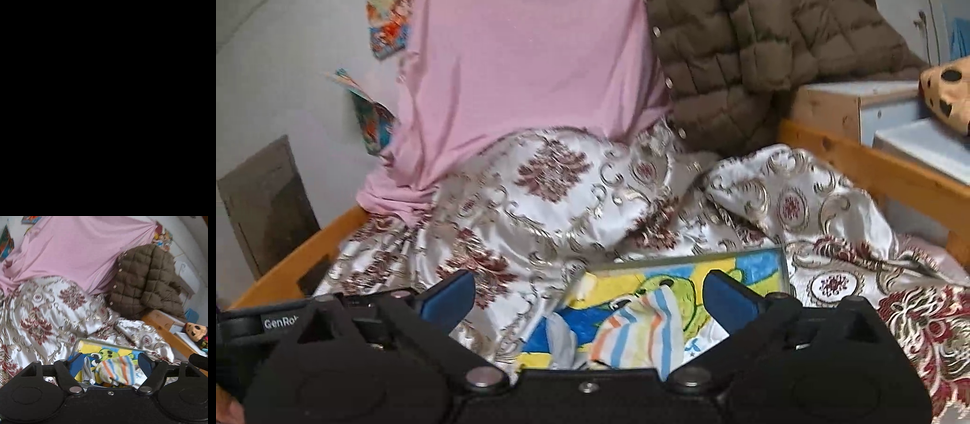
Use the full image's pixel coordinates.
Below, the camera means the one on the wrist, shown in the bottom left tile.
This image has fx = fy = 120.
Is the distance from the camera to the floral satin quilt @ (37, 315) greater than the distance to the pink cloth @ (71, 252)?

no

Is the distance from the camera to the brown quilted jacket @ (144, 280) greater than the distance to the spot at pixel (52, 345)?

yes

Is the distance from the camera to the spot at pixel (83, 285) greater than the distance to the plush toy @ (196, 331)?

yes

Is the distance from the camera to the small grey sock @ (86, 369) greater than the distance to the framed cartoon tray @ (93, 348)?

no

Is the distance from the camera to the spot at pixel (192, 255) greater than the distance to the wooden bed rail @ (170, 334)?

yes

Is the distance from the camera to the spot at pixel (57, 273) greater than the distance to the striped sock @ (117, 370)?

yes

